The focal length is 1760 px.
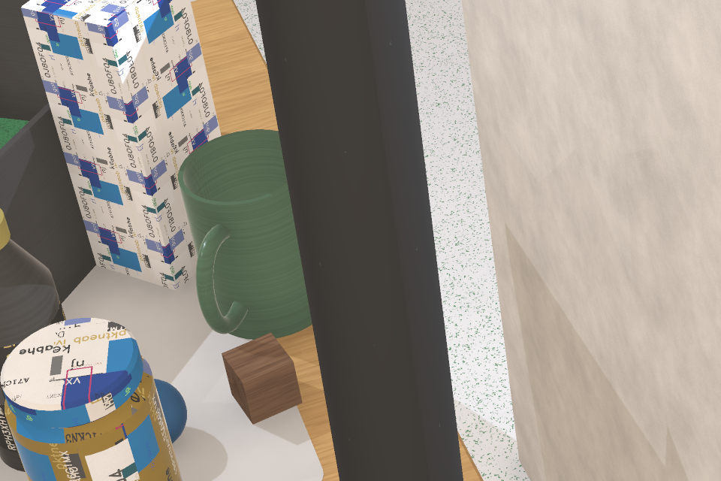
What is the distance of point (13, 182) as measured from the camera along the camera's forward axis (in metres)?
1.04

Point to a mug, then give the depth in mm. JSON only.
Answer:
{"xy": [245, 236], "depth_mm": 1001}

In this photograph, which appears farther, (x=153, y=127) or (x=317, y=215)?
(x=153, y=127)

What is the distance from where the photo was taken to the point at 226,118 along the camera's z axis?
1.25 m

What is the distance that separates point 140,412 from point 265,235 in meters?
0.20

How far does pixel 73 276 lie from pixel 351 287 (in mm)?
613

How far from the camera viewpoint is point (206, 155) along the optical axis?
104.5 cm

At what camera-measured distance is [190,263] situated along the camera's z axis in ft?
3.62

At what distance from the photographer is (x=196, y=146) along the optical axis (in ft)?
3.54

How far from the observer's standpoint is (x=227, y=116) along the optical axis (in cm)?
125.6

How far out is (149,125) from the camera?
1.04 meters

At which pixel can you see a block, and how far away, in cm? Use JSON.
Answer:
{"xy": [262, 378], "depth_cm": 97.4}

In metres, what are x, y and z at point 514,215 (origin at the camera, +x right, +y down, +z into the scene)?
(0.134, -0.022, 1.524)

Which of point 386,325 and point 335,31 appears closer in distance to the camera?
point 335,31

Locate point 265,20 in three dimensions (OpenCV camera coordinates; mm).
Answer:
(-26, -61, 486)

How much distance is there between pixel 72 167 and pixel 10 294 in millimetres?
180

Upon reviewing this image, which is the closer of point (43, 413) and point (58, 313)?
point (43, 413)

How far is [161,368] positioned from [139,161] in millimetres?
123

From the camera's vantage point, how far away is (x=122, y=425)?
822 millimetres
